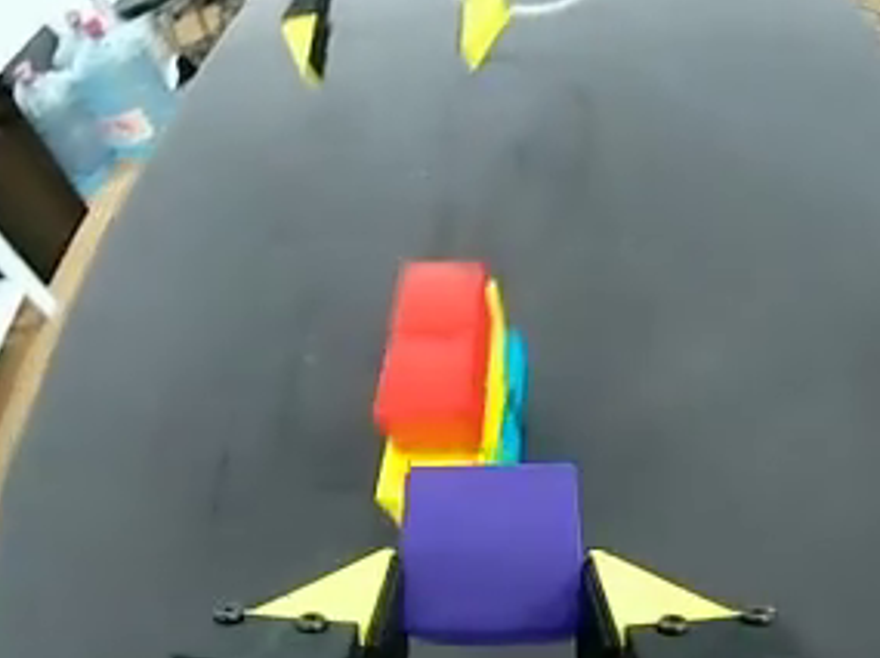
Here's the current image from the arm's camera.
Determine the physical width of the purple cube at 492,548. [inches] About 1.3in.
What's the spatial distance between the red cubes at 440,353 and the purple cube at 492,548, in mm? 112mm
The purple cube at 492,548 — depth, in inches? Looks like 4.2in.
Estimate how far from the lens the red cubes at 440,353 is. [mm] Close to 214mm.
